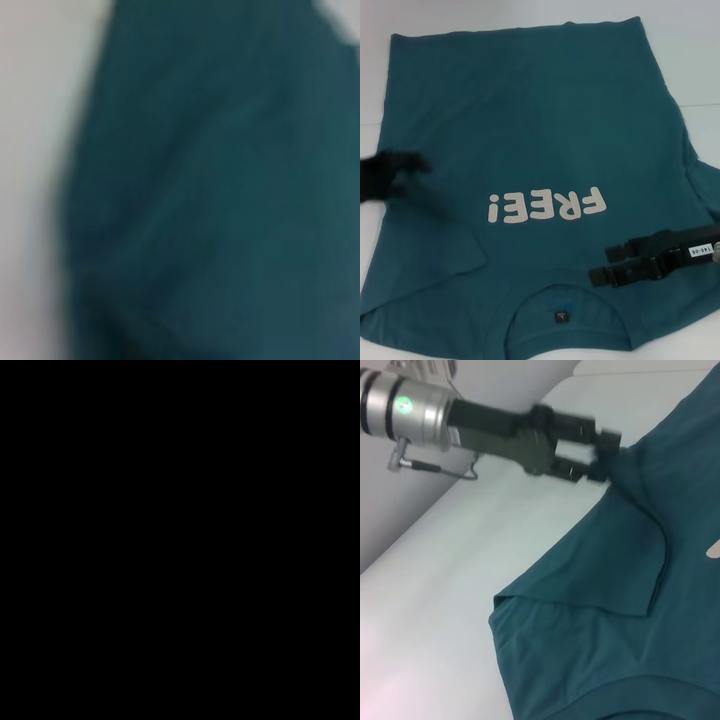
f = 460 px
Input: When you look at this picture and think about how far things are from the camera, which would you say is nearer, pixel column 42, row 73 or pixel column 4, row 329?
Output: Pixel column 4, row 329
Input: What's the depth to pixel column 31, row 166?
Output: 23.0 cm
Input: I want to know how far pixel column 45, row 157 is from the camera.
Output: 23.8 cm
Input: In this picture, how far from the camera is pixel column 85, row 129?
Output: 26.5 cm
Input: Quick one: depth of pixel column 61, row 295?
Output: 21.8 cm
Input: does pixel column 2, row 42 sit further than 10 cm away from the lens
Answer yes or no.
Output: Yes
Input: What is the direct line distance between pixel column 2, row 42 and pixel column 31, row 166?
Output: 6.9 cm
